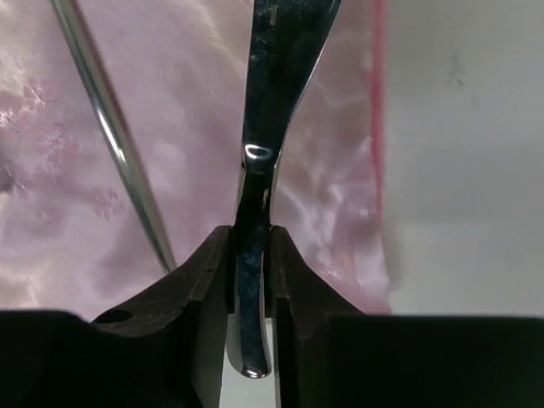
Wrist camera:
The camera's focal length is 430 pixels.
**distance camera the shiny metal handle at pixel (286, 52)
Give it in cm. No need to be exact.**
approx. 11 cm

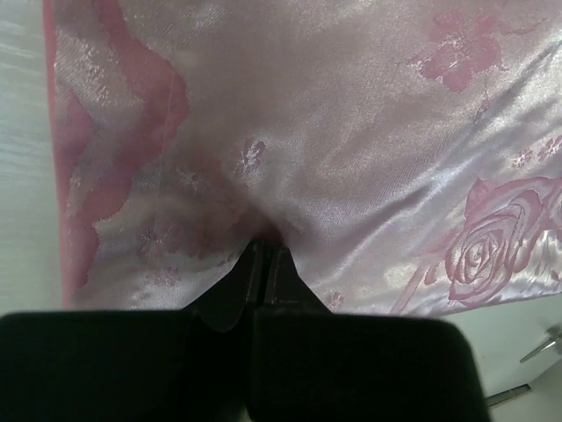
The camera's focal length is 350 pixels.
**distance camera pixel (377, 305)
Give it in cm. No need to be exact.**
approx. 19 cm

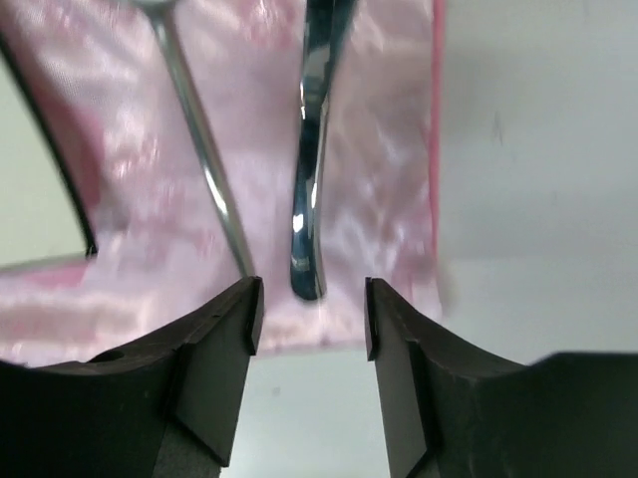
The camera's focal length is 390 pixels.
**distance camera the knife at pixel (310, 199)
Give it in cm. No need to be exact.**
approx. 19 cm

